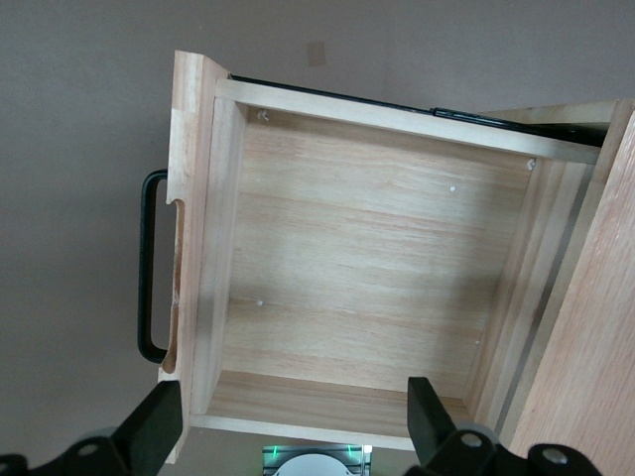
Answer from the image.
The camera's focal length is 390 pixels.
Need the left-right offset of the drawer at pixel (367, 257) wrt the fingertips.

5.8 cm right

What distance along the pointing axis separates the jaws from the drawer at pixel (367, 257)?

about 20.9 cm

